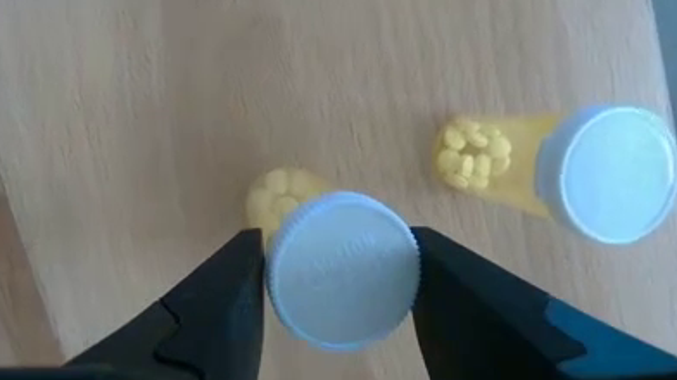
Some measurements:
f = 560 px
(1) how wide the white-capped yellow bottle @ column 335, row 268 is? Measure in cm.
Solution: 2.8 cm wide.
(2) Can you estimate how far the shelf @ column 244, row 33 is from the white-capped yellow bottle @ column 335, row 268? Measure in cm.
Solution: Around 7.9 cm.
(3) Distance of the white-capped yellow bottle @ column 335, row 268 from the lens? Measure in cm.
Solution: Approximately 9.5 cm.
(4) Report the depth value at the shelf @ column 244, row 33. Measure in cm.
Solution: That's 15.0 cm.
